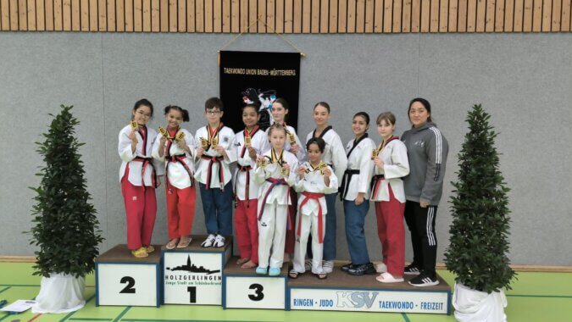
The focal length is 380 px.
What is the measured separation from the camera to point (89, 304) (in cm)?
361

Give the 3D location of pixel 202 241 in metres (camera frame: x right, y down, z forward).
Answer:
(-0.87, 0.84, 3.96)

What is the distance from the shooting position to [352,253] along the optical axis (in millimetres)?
3748

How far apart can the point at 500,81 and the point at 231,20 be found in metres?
3.42

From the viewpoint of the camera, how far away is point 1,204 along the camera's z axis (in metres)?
4.91

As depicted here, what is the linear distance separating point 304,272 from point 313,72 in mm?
2430

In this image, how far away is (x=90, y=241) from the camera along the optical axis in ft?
11.9

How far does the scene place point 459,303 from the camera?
332 centimetres

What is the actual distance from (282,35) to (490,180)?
2894mm

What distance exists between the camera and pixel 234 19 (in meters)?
4.68

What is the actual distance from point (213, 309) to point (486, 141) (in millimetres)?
2879

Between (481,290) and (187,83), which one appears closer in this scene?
(481,290)

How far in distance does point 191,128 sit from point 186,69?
75 centimetres

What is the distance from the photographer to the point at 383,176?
11.7 ft

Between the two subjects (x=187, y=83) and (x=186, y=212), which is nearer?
(x=186, y=212)

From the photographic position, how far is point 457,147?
15.5 feet

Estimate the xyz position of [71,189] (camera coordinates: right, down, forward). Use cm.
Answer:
(-199, 26, 351)

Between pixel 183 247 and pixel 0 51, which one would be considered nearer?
pixel 183 247

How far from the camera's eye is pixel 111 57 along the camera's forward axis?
4763 millimetres

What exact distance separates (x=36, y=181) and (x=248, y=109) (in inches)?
127

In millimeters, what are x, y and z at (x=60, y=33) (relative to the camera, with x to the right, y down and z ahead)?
(-2849, -1612, 4771)
